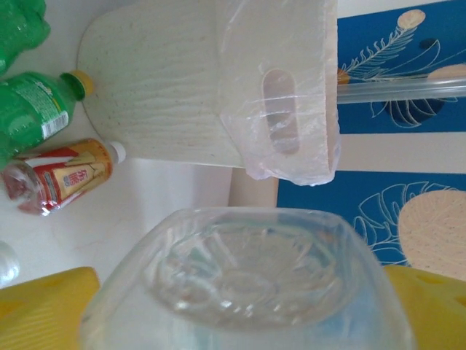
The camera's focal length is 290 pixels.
Which way should I jog the tool to line it up with the green bottle @ [25, 29], left or right? Answer in JSON.
=> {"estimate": "left"}
How far ahead, along the approach direction, is the green bottle @ [25, 29] from the gripper fingers? Give it in cm. Answer in JSON.
=> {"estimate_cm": 20.5}
Is moving up or moving down in the wrist cam view what aims the gripper at the green bottle @ [25, 29]? Answer in JSON.
=> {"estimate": "up"}
